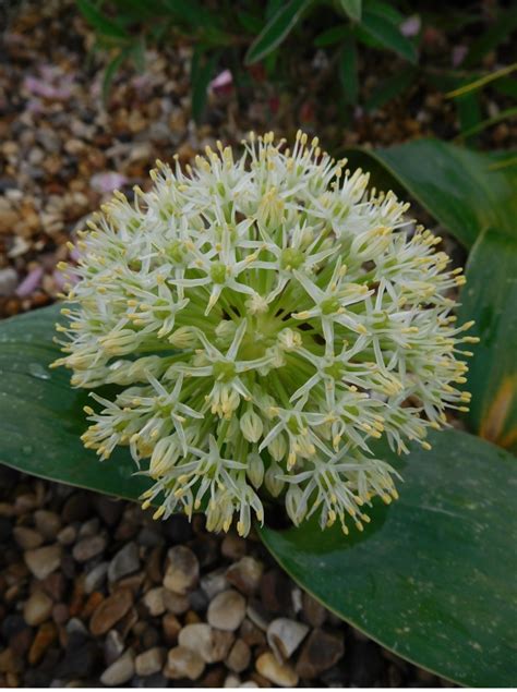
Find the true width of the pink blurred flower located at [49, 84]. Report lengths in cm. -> It measures about 1.4 centimetres.
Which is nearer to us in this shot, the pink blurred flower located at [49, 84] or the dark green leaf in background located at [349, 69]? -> The dark green leaf in background, it seems.
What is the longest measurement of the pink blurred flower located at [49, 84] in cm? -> around 2.1 centimetres
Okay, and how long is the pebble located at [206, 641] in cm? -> Somewhere around 1.5 centimetres.
